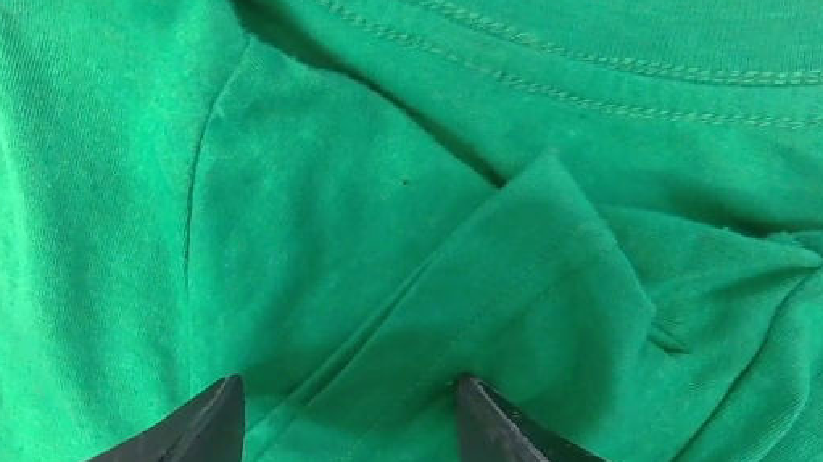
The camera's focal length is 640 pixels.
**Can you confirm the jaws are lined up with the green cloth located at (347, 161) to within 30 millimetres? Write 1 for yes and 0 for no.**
0

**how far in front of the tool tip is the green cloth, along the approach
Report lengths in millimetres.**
~29 millimetres

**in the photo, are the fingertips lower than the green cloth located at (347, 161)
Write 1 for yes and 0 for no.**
1

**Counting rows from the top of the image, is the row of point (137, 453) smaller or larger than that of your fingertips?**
larger

